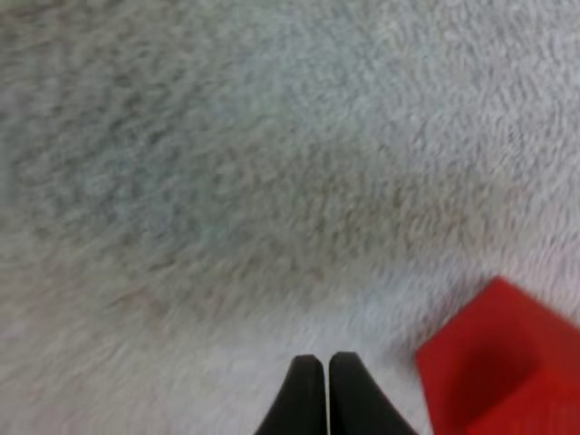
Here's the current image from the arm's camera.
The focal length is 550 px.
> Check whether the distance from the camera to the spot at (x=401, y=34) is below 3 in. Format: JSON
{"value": false}
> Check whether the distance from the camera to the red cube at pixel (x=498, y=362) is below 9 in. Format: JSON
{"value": true}
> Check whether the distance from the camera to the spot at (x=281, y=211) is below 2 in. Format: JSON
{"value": false}
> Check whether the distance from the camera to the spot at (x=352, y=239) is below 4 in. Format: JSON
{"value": false}
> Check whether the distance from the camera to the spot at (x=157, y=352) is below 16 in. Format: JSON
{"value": true}
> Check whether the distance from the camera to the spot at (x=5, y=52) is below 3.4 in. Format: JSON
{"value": false}
